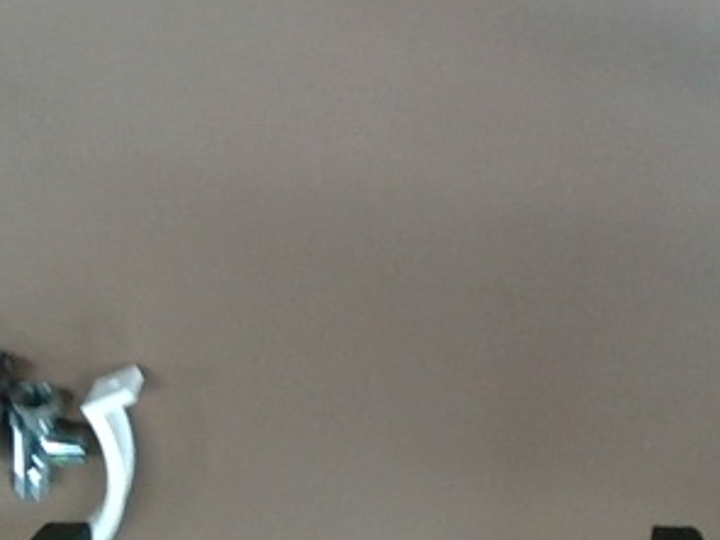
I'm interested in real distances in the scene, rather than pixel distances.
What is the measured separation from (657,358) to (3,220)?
345 millimetres

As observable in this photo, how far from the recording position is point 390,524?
0.546 metres

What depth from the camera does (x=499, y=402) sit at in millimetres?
517

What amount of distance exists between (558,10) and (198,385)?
0.262 m

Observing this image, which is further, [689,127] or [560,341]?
[560,341]

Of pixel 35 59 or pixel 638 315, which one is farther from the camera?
pixel 638 315

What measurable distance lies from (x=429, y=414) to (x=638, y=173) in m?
0.171

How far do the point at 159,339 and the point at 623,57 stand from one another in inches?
10.64

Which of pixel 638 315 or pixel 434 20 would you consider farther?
pixel 638 315

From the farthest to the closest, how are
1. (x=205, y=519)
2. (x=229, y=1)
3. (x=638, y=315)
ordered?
(x=205, y=519), (x=638, y=315), (x=229, y=1)

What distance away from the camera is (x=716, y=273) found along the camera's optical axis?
494 mm

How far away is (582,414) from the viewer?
52.5 centimetres

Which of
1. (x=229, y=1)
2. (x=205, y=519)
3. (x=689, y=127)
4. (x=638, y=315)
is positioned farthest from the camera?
(x=205, y=519)

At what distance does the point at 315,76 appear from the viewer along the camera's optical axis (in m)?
0.438

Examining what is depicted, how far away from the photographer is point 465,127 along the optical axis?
0.452 meters

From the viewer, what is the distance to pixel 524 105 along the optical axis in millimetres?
449

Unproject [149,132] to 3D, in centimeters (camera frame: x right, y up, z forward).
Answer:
(-9.7, 6.4, 44.5)

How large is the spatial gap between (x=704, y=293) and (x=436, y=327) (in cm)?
14.6

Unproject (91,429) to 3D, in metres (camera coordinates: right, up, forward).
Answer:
(-0.138, -0.082, 0.502)

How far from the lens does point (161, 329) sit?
487 millimetres

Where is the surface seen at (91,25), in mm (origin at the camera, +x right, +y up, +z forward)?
(-119, 109, 423)

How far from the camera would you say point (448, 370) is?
50.7 cm

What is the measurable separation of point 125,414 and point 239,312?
81mm
